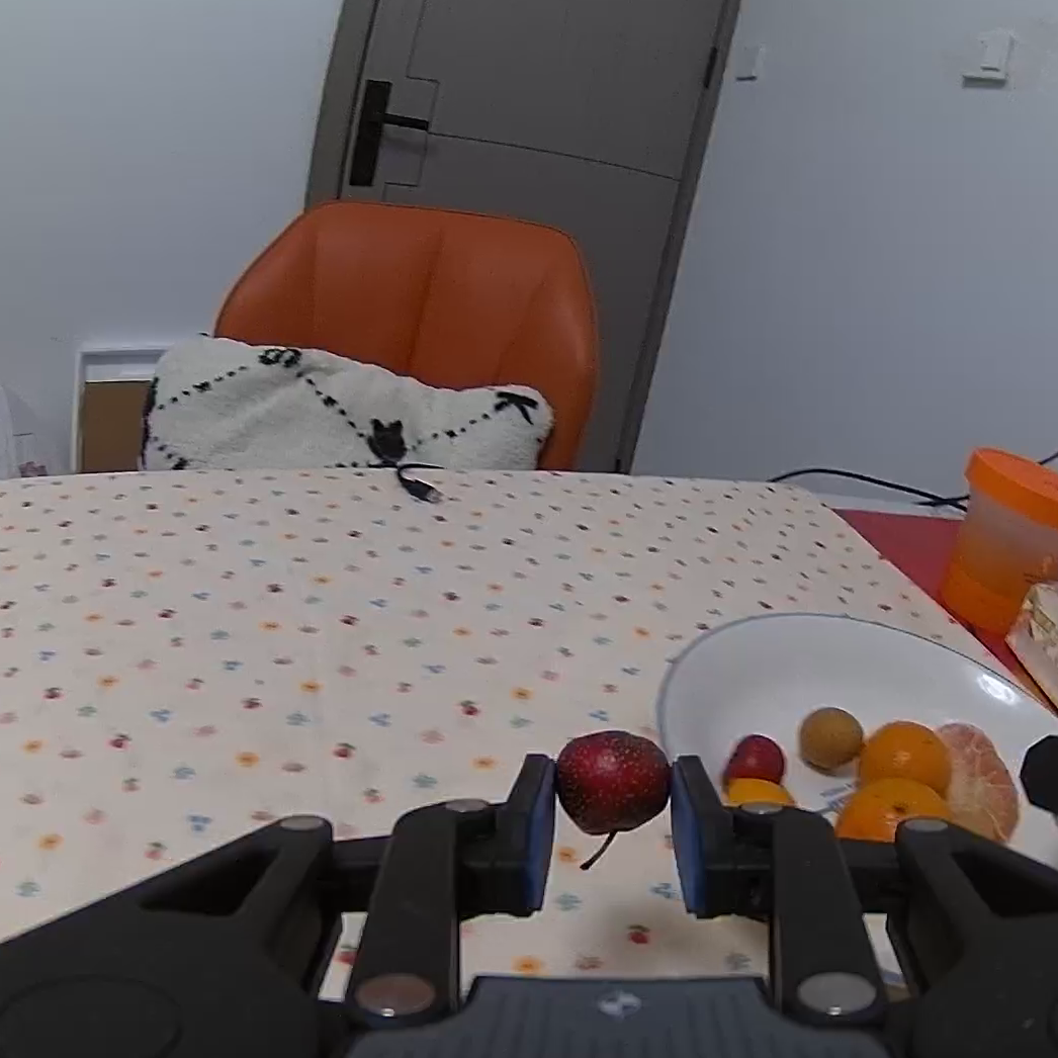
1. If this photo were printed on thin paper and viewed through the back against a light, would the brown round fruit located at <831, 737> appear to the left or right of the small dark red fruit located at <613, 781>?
Left.
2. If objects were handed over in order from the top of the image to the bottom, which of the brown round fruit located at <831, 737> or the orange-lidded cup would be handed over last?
The brown round fruit.
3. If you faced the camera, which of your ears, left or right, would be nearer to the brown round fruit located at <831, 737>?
Left.
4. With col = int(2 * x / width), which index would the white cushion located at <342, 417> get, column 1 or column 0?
Column 0.
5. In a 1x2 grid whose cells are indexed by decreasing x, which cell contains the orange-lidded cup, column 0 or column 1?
Column 0.
